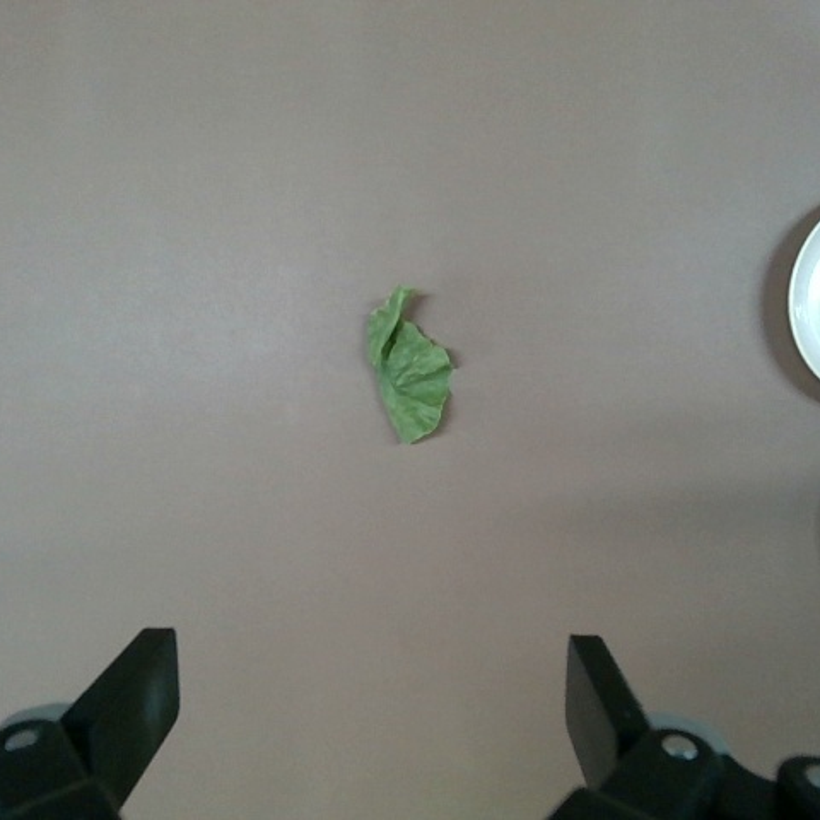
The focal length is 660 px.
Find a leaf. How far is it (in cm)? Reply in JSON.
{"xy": [412, 366], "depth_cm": 60.1}
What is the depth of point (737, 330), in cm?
60.1
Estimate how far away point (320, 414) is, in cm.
62.1
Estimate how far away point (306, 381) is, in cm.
61.9
